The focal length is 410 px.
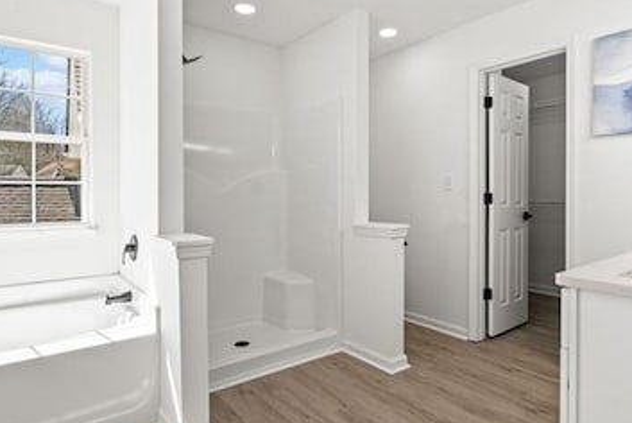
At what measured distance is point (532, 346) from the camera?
2.98 meters

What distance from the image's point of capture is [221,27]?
3.26m

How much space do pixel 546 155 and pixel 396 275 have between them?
120 inches

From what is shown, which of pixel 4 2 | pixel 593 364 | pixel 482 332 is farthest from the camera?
pixel 482 332

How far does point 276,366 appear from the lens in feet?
8.99

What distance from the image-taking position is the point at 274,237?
12.2 feet

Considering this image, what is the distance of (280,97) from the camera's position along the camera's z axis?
3690 millimetres

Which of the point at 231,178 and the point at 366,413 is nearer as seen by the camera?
the point at 366,413

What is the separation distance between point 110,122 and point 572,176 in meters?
3.13

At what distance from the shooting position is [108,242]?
3.00m

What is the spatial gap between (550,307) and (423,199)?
1788 millimetres

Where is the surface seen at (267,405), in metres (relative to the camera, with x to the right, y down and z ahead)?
(-0.25, 1.04, 2.29)

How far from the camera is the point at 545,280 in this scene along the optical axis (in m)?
4.54

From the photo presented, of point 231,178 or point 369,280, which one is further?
point 231,178

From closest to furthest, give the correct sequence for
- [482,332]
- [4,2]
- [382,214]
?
[4,2]
[482,332]
[382,214]

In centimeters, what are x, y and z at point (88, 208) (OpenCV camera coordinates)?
(-157, -3, 298)

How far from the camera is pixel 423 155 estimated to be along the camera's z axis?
348cm

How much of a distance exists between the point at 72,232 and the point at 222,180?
1.11 m

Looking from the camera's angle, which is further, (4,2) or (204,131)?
(204,131)

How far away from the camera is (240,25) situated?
3200mm

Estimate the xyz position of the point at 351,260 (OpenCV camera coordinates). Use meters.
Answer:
(0.27, 0.35, 2.97)

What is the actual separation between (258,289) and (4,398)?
197 centimetres

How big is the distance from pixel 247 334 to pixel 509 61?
110 inches
